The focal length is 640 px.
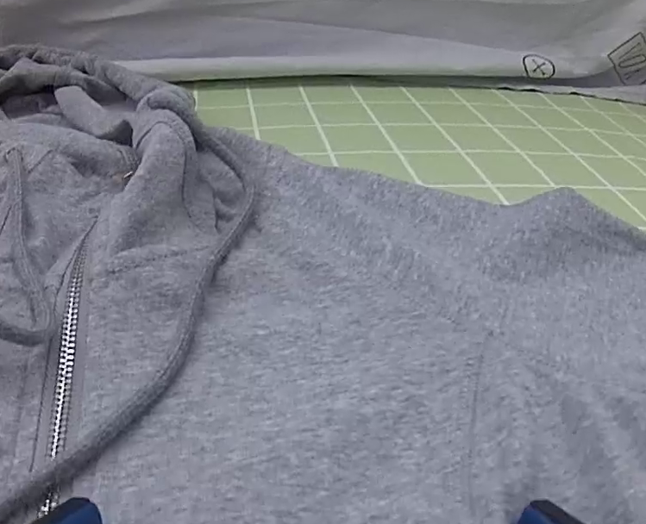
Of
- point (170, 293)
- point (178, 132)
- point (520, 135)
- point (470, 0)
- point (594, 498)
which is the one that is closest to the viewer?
point (594, 498)

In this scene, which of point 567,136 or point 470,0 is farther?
point 470,0

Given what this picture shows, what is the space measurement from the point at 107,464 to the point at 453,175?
23.4 cm

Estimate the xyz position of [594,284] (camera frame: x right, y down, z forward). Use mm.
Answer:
(107, 7, 239)

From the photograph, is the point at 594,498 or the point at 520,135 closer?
the point at 594,498

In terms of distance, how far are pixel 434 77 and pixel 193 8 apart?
18.8 cm

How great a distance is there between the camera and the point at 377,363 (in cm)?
19.0

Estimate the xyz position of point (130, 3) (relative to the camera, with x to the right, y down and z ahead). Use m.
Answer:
(-0.140, -0.196, 0.438)

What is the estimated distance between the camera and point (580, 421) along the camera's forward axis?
16.0 centimetres

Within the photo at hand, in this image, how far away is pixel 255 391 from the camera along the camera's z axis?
183mm

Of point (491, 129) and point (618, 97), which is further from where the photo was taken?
point (618, 97)

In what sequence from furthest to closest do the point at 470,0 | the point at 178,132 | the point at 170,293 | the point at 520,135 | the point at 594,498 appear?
the point at 470,0, the point at 520,135, the point at 178,132, the point at 170,293, the point at 594,498

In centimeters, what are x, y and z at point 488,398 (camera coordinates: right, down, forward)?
(4.6, 3.7, 17.2)

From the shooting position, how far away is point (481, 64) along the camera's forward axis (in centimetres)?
47.8

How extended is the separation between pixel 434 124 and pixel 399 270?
19.8 centimetres

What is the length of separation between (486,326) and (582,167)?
19.7cm

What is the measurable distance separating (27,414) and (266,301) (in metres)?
0.090

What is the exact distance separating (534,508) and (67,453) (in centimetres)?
11.8

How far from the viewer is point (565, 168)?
0.349m

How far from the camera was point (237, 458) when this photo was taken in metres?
0.160

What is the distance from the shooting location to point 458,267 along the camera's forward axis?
0.774 feet

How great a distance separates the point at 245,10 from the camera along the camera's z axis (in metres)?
0.459

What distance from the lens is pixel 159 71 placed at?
0.444m
